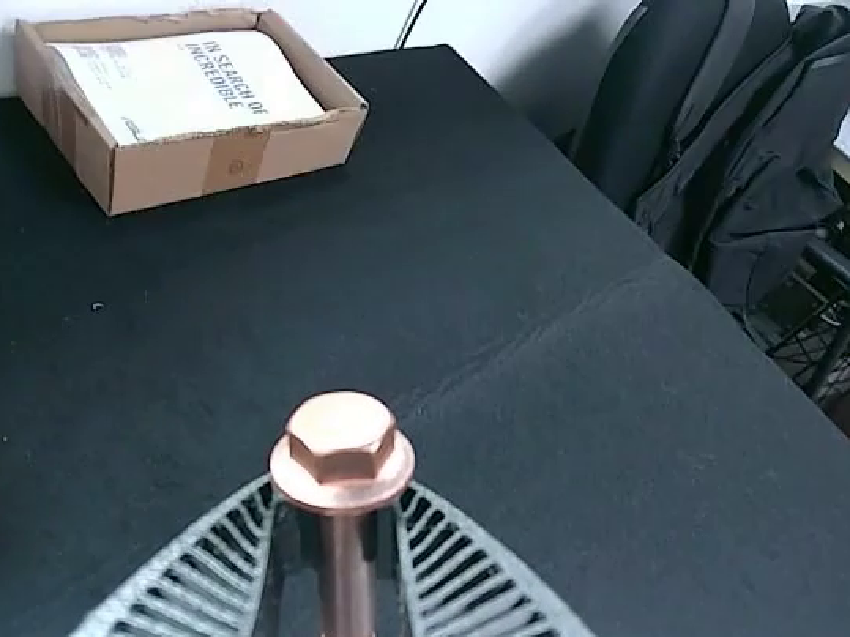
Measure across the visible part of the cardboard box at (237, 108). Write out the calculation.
Physical size ~ 18.9 cm
Opposite edges: (37, 119), (365, 101)
Size in the image = sqrt((365 - 37)**2 + (119 - 101)**2) = 328 px
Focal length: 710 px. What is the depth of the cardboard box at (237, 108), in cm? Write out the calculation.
Distance from the camera = focal length * physical size / size in the image = 710 * 18.9 / 328 = 40.9 cm
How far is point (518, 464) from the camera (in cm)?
41.0
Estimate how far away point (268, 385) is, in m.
0.371
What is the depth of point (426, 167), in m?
0.539
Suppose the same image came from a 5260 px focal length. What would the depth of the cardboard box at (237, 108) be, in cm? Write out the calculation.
Distance from the camera = focal length * physical size / size in the image = 5260 * 18.9 / 328 = 303.1 cm
